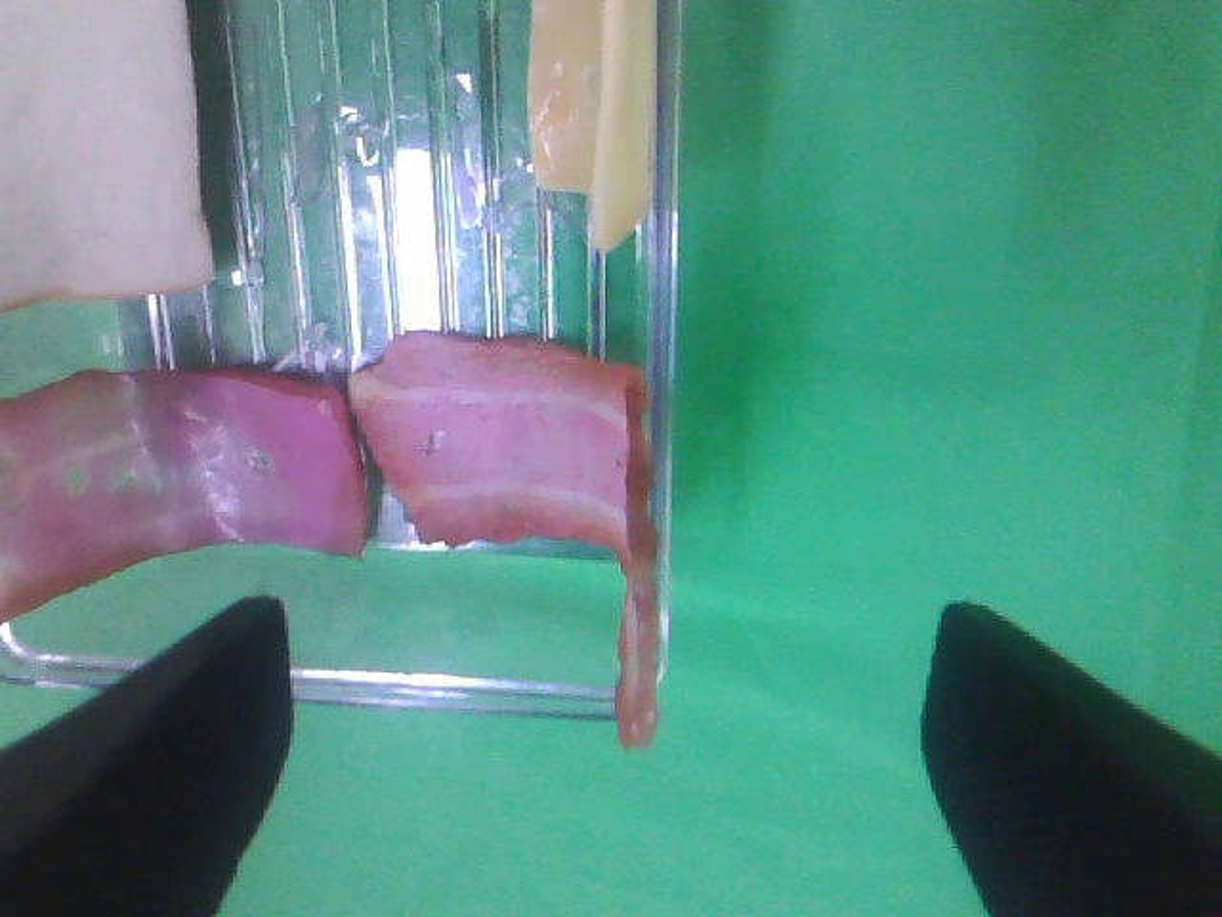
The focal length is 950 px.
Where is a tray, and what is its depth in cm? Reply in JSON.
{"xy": [375, 205], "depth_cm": 20.6}
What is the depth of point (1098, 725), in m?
0.09
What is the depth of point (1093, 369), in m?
0.20
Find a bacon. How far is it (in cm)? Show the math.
Position in the image: (128, 469)
Endpoints: (149, 371), (183, 551)
Size in the image = sqrt((183 - 149)**2 + (551 - 371)**2) = 183 px
Real size ~ 4.1 cm
Distance = focal length * real size / size in the image = 950 * 4.1 / 183 = 21.3 cm
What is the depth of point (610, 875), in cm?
25.5
